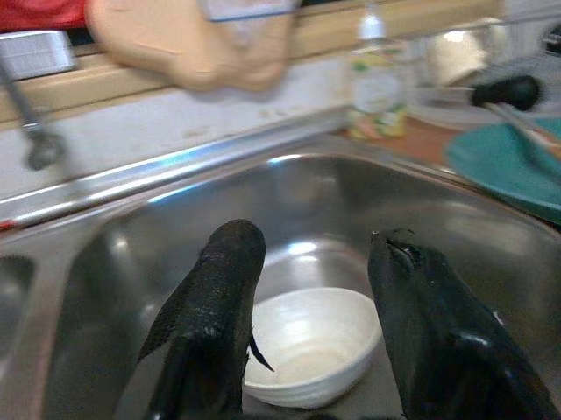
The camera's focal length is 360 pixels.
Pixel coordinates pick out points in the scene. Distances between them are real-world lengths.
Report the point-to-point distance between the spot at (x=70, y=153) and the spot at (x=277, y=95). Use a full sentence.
From the spot at (x=70, y=153) to the spot at (x=277, y=95) it is 0.305 meters.
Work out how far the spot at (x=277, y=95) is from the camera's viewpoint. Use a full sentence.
From the lens, the spot at (x=277, y=95) is about 0.554 meters away.
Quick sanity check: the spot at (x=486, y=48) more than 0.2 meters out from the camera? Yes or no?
Yes
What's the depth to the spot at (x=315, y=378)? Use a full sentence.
From the viewpoint of this photo, the spot at (x=315, y=378) is 0.283 meters away.
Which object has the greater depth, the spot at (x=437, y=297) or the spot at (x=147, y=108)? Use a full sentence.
As for the spot at (x=437, y=297) and the spot at (x=147, y=108), the farther away is the spot at (x=147, y=108).
